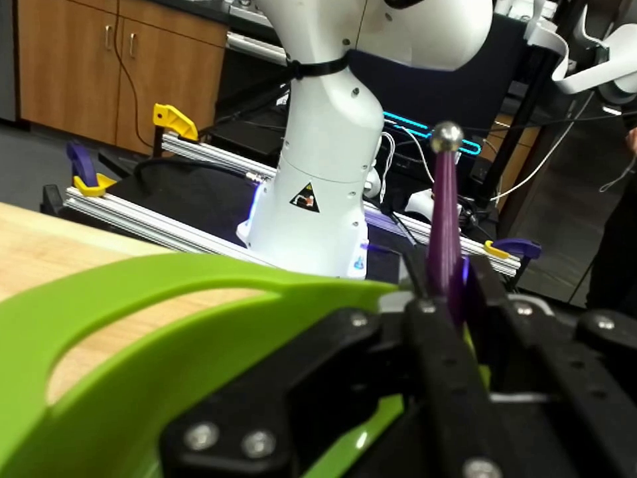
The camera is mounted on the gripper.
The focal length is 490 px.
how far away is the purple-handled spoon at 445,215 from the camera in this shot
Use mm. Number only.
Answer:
154
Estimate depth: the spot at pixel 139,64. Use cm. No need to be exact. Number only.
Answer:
231
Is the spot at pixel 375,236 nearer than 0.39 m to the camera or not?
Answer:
no
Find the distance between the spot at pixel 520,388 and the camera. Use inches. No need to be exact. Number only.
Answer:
4
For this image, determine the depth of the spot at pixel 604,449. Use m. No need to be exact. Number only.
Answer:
0.07
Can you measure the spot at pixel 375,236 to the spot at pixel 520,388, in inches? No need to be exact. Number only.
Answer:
25
